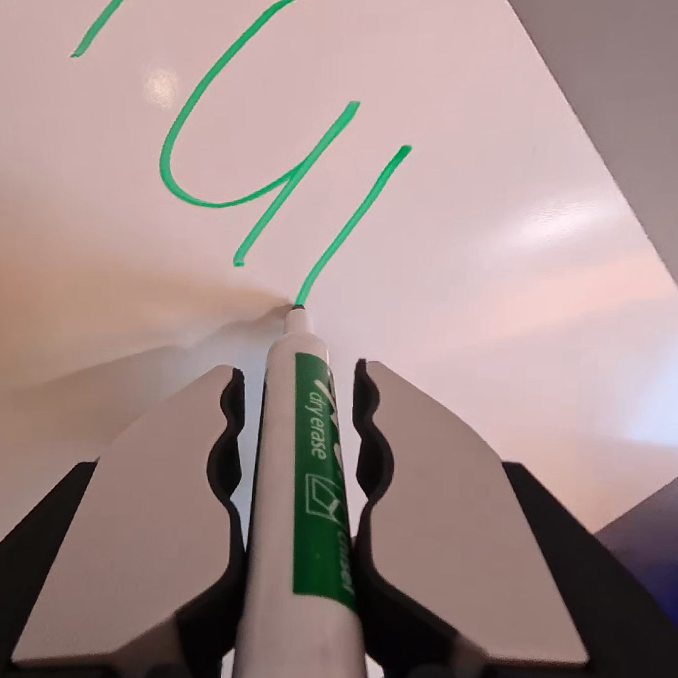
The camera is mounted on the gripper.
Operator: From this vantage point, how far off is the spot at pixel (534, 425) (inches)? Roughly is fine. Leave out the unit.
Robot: 7
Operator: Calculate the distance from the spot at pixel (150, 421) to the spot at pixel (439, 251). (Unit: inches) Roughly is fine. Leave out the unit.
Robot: 4
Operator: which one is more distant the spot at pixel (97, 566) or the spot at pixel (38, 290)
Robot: spot at pixel (38, 290)
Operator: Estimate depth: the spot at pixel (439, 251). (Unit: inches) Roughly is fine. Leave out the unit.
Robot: 6
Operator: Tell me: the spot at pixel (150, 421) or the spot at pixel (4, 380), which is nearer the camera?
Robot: spot at pixel (150, 421)
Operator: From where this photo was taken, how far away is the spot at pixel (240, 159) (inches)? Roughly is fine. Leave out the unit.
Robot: 6
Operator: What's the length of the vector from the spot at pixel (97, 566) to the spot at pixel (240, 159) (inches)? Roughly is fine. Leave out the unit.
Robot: 5
